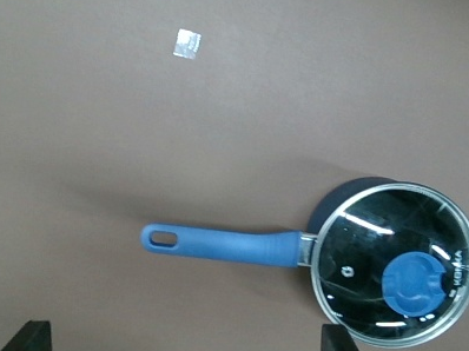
<question>For a 2 cm opening, is the blue knob at (x=410, y=283) narrow enough? Answer yes or no.</question>
<answer>No</answer>
<question>Depth to the lid at (x=395, y=265), please. I need it in cm. No need to be exact.</question>
<answer>Measured from the camera, the lid at (x=395, y=265) is 41 cm away.</answer>
